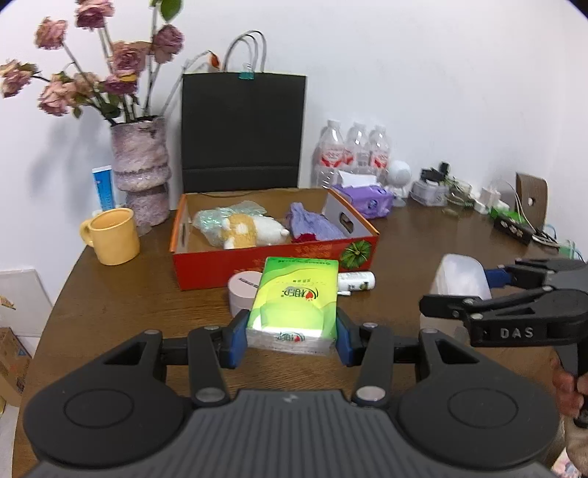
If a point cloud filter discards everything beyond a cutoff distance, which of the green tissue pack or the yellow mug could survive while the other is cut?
the green tissue pack
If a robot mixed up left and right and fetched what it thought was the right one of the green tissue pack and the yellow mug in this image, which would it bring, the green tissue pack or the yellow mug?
the yellow mug
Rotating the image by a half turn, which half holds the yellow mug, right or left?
right
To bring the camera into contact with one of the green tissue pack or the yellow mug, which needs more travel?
the yellow mug
